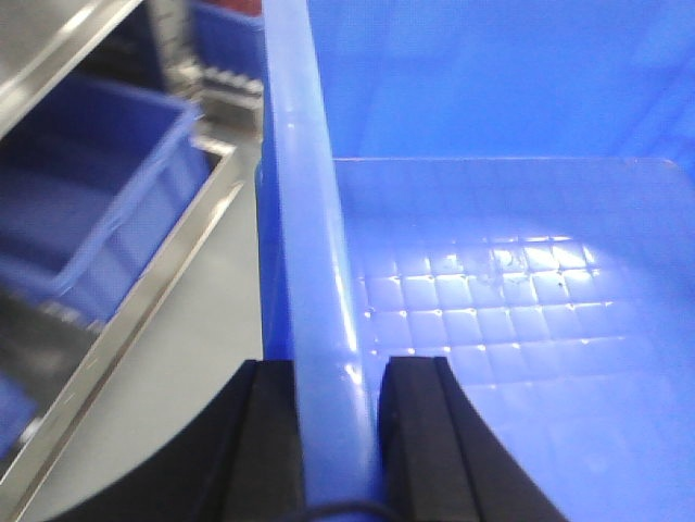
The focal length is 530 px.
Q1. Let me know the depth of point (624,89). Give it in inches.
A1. approx. 12.6 in

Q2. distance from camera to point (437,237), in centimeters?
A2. approx. 33.0 cm

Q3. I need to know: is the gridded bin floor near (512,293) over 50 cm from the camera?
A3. no

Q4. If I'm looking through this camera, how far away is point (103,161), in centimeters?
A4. approx. 102.5 cm

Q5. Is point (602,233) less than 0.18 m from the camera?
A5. no

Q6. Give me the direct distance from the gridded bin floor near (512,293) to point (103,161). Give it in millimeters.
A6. approx. 910 mm

